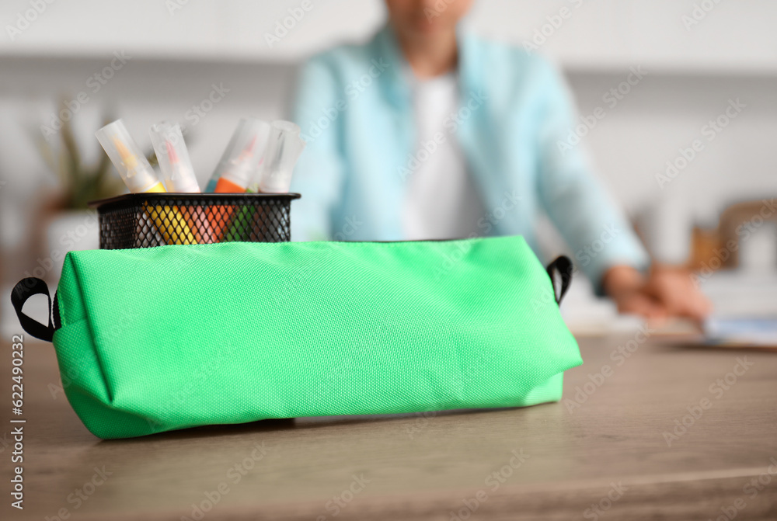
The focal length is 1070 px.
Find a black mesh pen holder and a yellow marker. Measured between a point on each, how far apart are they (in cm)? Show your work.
Black mesh pen holder: pixel (193, 218), depth ≈ 51.0 cm
Yellow marker: pixel (143, 182), depth ≈ 51.5 cm
Gap across the image ≈ 3.1 cm
Depth gap = 51.5 − 51.0 = 0.5 cm
Distance = √(gap across the image² + depth gap²) = √(3.1² + 0.5²) = 3.1 cm
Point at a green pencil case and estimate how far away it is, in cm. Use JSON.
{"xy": [303, 330], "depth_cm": 47.2}
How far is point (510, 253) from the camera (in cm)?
53.0
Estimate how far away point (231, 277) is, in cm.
47.2
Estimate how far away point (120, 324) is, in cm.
45.2
